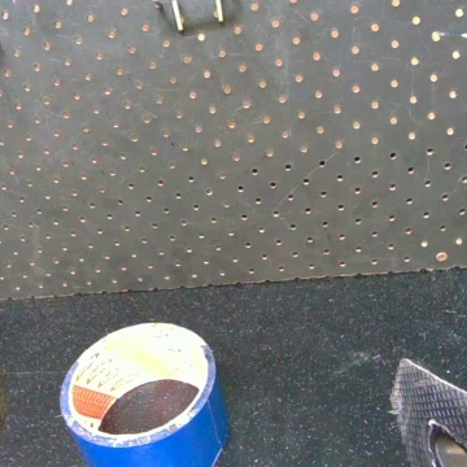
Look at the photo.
the blue tape roll @ 143,395 left/right from fingers: Left 0.041m.
Gripper-view vertical move to the blue tape roll @ 143,395: Down.
camera-to-blue tape roll @ 143,395 distance: 0.291m.
